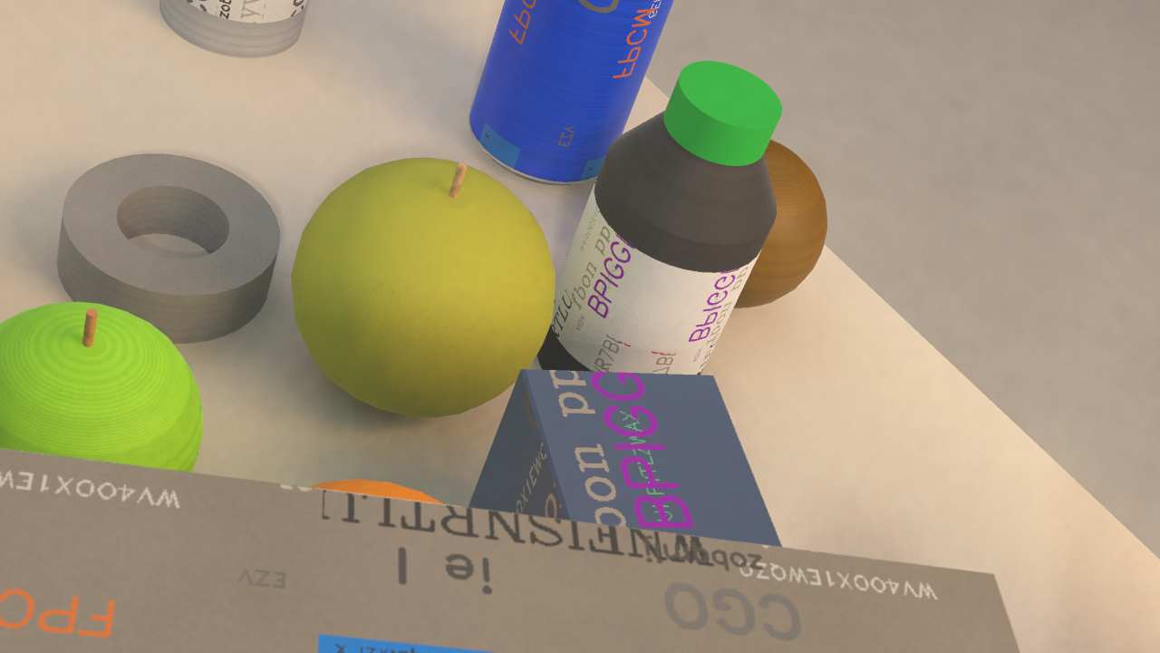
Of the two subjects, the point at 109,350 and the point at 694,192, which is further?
the point at 694,192

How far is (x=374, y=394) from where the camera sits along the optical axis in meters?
0.451

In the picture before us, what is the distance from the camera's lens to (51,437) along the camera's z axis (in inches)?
14.83

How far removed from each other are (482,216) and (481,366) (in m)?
0.040

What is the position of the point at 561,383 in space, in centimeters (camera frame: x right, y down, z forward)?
(-0.5, 1.4, 40.6)

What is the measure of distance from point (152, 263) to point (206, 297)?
0.018m

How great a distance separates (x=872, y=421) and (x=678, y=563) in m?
0.334

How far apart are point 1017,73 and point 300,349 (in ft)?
5.773

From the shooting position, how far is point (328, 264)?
0.441m

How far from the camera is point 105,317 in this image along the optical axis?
0.398 meters

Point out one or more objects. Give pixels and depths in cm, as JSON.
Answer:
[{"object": "bottle", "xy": [669, 231], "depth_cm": 45.6}]

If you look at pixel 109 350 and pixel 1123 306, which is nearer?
pixel 109 350

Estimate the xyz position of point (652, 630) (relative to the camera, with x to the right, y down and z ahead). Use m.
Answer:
(0.009, 0.037, 0.205)

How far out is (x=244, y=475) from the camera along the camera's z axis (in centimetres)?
44.6

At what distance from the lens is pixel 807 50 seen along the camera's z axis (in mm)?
1982

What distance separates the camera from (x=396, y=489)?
0.375 metres

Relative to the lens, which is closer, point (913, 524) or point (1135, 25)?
point (913, 524)

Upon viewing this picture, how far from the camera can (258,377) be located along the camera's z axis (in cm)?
47.3
